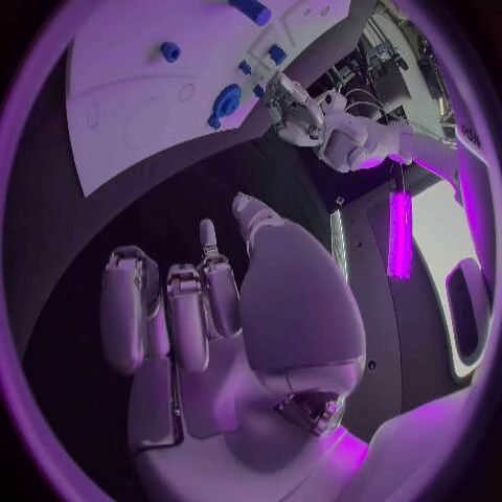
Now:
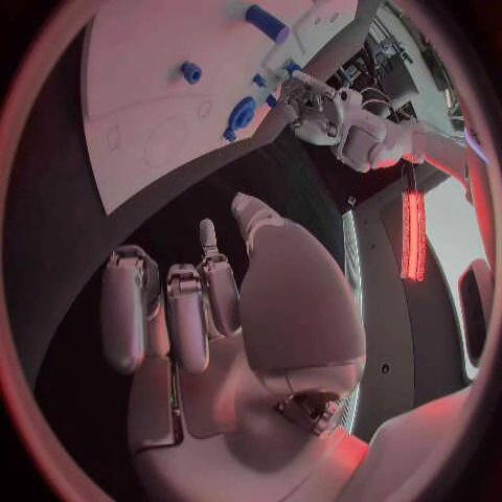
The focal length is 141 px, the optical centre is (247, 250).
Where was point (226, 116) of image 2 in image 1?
[210, 102]
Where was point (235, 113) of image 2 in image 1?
[220, 99]
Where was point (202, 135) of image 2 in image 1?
[185, 119]
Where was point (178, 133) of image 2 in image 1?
[159, 115]
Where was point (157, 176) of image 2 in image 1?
[138, 158]
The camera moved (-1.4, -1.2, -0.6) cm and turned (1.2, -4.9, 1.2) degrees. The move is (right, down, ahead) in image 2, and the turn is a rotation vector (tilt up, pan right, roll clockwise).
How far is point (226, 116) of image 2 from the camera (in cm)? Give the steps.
Same point in image 1: (210, 102)
Lens distortion: too large to triangulate
Depth by eye: about 20.0 cm
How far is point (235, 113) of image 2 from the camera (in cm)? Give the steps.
Same point in image 1: (220, 99)
Lens distortion: too large to triangulate
Depth by eye: about 19.9 cm
